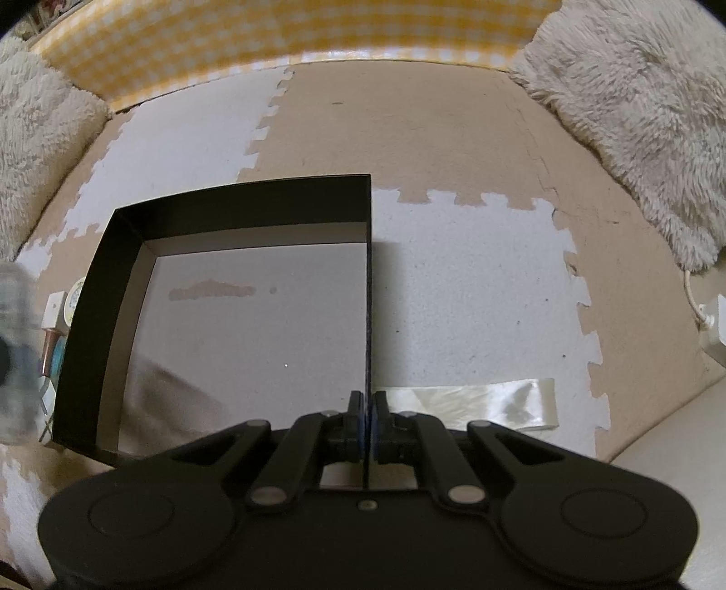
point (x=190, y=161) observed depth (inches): 12.1
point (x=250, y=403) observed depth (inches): 7.9
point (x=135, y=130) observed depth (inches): 14.1
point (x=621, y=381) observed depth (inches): 7.7
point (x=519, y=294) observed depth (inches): 8.9
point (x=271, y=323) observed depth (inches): 8.7
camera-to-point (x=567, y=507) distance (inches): 1.8
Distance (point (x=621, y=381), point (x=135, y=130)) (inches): 25.4
